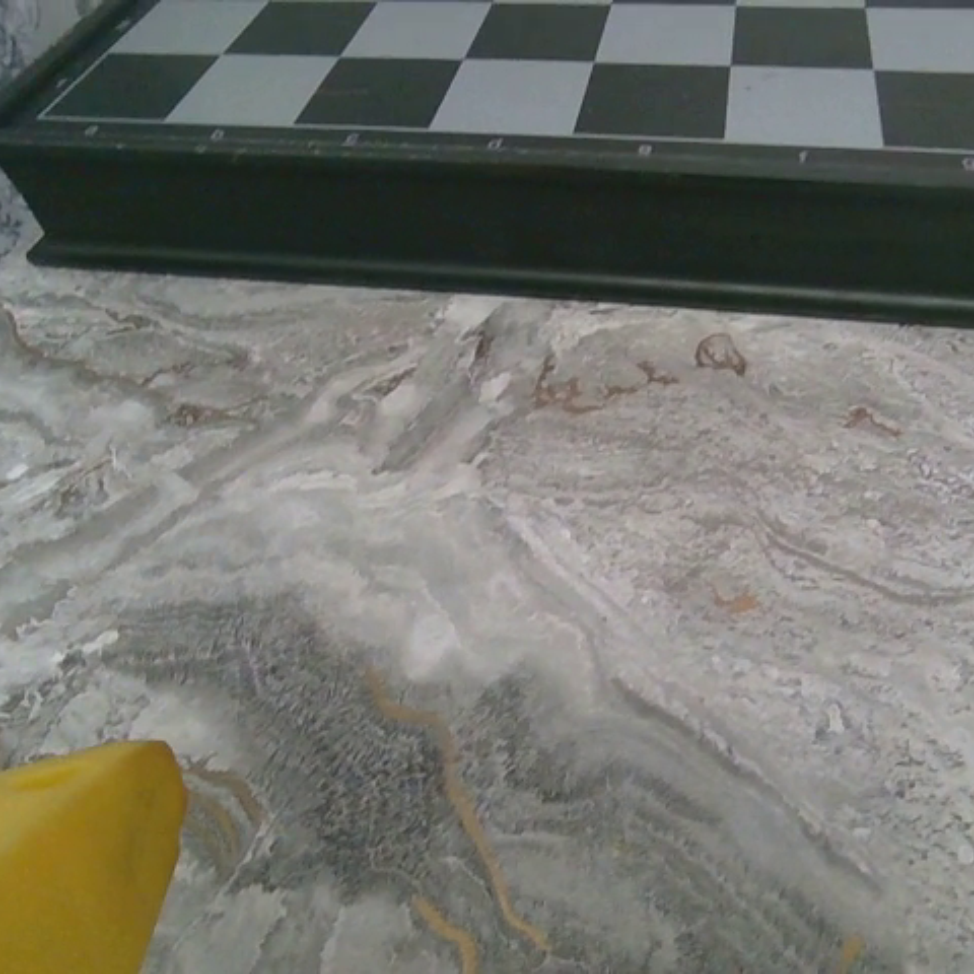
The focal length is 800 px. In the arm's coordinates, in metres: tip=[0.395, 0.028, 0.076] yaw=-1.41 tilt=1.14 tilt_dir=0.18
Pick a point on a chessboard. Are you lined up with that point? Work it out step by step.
Chessboard: pixel (617, 82)
Spot straight below the gripper: (589, 901)
Gap right in the picture ≈ 0.011 m
Gap up in the picture ≈ 0.203 m
Picture right, in the arm's axes = (cos(yaw), sin(yaw)) = (cos(-1.41), sin(-1.41)) = (0.160, -0.987)
Picture up, in the arm's axes = (-sin(yaw), cos(yaw)) = (0.987, 0.160)
Move = gap right × picture right + gap up × picture up = 0.011 × (0.160, -0.987) + 0.203 × (0.987, 0.160) = (0.202, 0.022) m
Goal = tip + move = (0.395, 0.028) + (0.202, 0.022) = (0.597, 0.050) m
Distance to move = √(0.202² + 0.022²) = 0.203 m
Lined up (within 0.02 m)? 0.203 ≥ 0.02, so no
